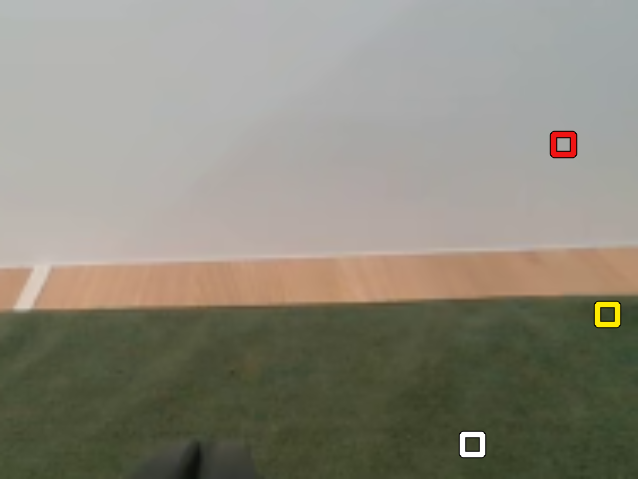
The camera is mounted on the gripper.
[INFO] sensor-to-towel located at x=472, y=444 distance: 31.8 centimetres
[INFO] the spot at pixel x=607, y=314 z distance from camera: 42.5 centimetres
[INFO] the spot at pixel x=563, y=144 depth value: 47.7 centimetres
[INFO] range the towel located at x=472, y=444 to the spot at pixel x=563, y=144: 23.8 centimetres
